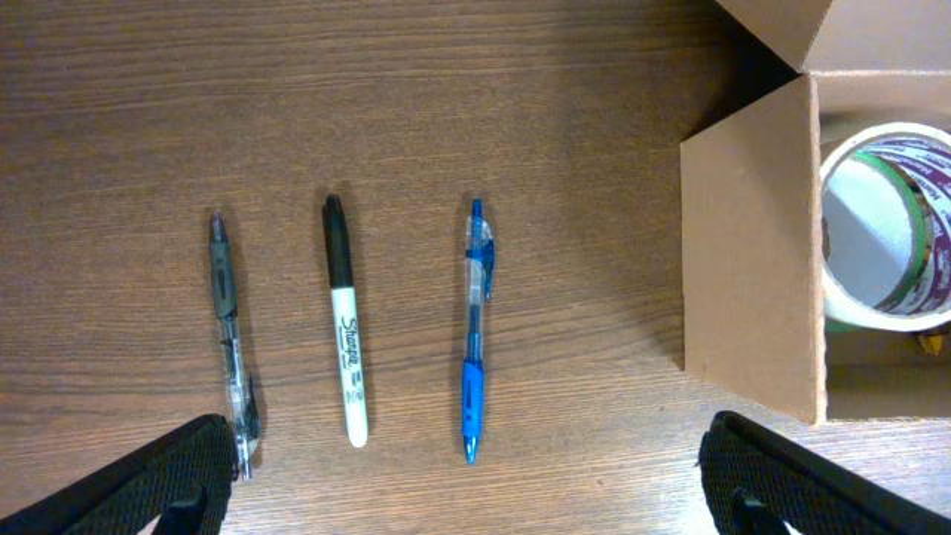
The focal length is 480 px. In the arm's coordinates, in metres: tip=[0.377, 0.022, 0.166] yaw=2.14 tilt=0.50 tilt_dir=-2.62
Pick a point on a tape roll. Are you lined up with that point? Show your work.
Tape roll: at (886, 168)
Going straight down, the gripper lands at: (466, 342)
Offset right in the picture ≈ 0.201 m
Offset up in the picture ≈ 0.088 m
Picture right, in the arm's axes = (cos(yaw), sin(yaw)) = (cos(2.14), sin(2.14)) = (-0.539, 0.842)
Picture up, in the arm's axes = (-sin(yaw), cos(yaw)) = (-0.842, -0.539)
Move = offset right × picture right + offset up × picture up = 0.201 × (-0.539, 0.842) + 0.088 × (-0.842, -0.539) = (-0.182, 0.122) m
New position = tip + move = (0.377, 0.022) + (-0.182, 0.122) = (0.195, 0.144) m
Length of the move = √((-0.182)² + 0.122²) = 0.219 m
Lined up (within 0.02 m)? 0.219 ≥ 0.02, so no
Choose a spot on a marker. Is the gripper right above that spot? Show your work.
Marker: at (335, 223)
Going straight down, the gripper lands at: (466, 342)
Offset right in the picture ≈ -0.071 m
Offset up in the picture ≈ 0.064 m
Picture right, in the arm's axes = (cos(yaw), sin(yaw)) = (cos(2.14), sin(2.14)) = (-0.539, 0.842)
Picture up, in the arm's axes = (-sin(yaw), cos(yaw)) = (-0.842, -0.539)
Move = offset right × picture right + offset up × picture up = -0.071 × (-0.539, 0.842) + 0.064 × (-0.842, -0.539) = (-0.016, -0.094) m
New position = tip + move = (0.377, 0.022) + (-0.016, -0.094) = (0.361, -0.072) m
Length of the move = √((-0.016)² + (-0.094)²) = 0.095 m
Lined up (within 0.02 m)? 0.095 ≥ 0.02, so no
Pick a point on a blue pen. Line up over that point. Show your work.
Blue pen: at (480, 244)
Going straight down, the gripper lands at: (466, 342)
Offset right in the picture ≈ 0.008 m
Offset up in the picture ≈ 0.055 m
Picture right, in the arm's axes = (cos(yaw), sin(yaw)) = (cos(2.14), sin(2.14)) = (-0.539, 0.842)
Picture up, in the arm's axes = (-sin(yaw), cos(yaw)) = (-0.842, -0.539)
Move = offset right × picture right + offset up × picture up = 0.008 × (-0.539, 0.842) + 0.055 × (-0.842, -0.539) = (-0.051, -0.023) m
New position = tip + move = (0.377, 0.022) + (-0.051, -0.023) = (0.326, -0.001) m
Length of the move = √((-0.051)² + (-0.023)²) = 0.056 m
Already lined up (within 0.02 m)? 0.056 ≥ 0.02, so no
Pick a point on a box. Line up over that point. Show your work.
Box: at (867, 49)
Going straight down, the gripper lands at: (466, 342)
Offset right in the picture ≈ 0.149 m
Offset up in the picture ≈ 0.120 m
Picture right, in the arm's axes = (cos(yaw), sin(yaw)) = (cos(2.14), sin(2.14)) = (-0.539, 0.842)
Picture up, in the arm's axes = (-sin(yaw), cos(yaw)) = (-0.842, -0.539)
Move = offset right × picture right + offset up × picture up = 0.149 × (-0.539, 0.842) + 0.120 × (-0.842, -0.539) = (-0.181, 0.061) m
New position = tip + move = (0.377, 0.022) + (-0.181, 0.061) = (0.196, 0.083) m
Length of the move = √((-0.181)² + 0.061²) = 0.191 m
Already lined up (within 0.02 m)? 0.191 ≥ 0.02, so no
